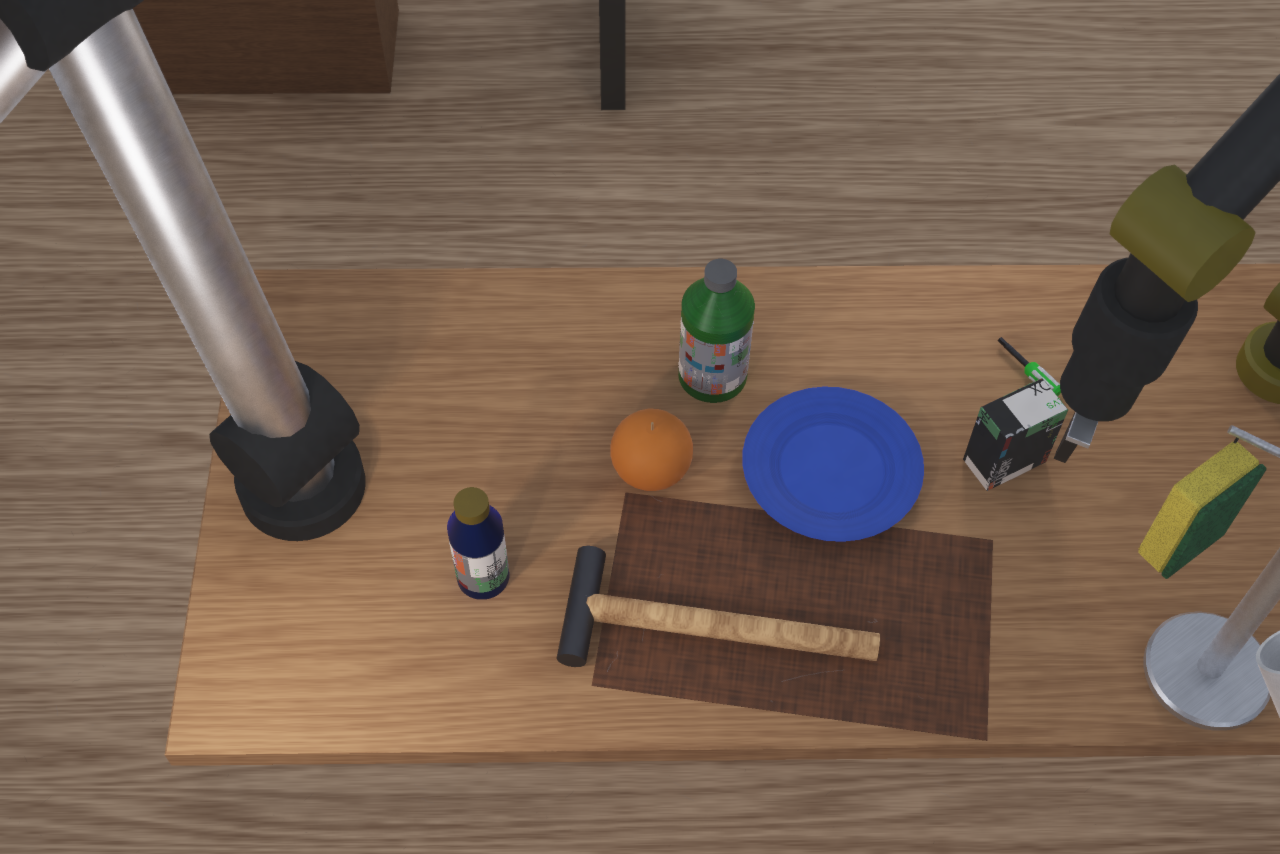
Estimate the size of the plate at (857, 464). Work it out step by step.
Physical span: about 17.4 cm
Opposite edges: (742, 464), (923, 464)
Span in pixels = 923 - 742 = 181 px
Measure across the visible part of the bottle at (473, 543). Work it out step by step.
Physical span: about 4.7 cm
Opposite edges: (451, 548), (504, 538)
Span in pixels = sqrt((504 - 451)^2 + (548 - 538)^2) = 54 px
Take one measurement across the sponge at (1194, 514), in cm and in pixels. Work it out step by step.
Physical span: about 11.4 cm
Opposite edges: (1150, 562), (1251, 454)
Span in pixels = sqrt((1251 - 1150)^2 + (562 - 454)^2) = 148 px
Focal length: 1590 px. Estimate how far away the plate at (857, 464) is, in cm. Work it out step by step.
Distance from the camera = focal length * physical span / span in pixels = 1590 * 17.4 / 181 = 152.9 cm
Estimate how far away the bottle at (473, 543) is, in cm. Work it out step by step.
Distance from the camera = focal length * physical span / span in pixels = 1590 * 4.7 / 54 = 138.4 cm
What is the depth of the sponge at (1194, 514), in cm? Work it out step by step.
Distance from the camera = focal length * physical span / span in pixels = 1590 * 11.4 / 148 = 122.5 cm
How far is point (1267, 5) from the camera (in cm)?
311.8
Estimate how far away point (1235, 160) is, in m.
1.037
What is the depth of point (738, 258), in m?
2.764
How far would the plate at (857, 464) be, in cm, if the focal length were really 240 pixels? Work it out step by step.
Distance from the camera = focal length * physical span / span in pixels = 240 * 17.4 / 181 = 23.1 cm
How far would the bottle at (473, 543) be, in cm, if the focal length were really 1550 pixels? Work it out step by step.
Distance from the camera = focal length * physical span / span in pixels = 1550 * 4.7 / 54 = 134.9 cm
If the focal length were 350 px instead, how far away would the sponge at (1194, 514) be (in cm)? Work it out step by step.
Distance from the camera = focal length * physical span / span in pixels = 350 * 11.4 / 148 = 27.0 cm
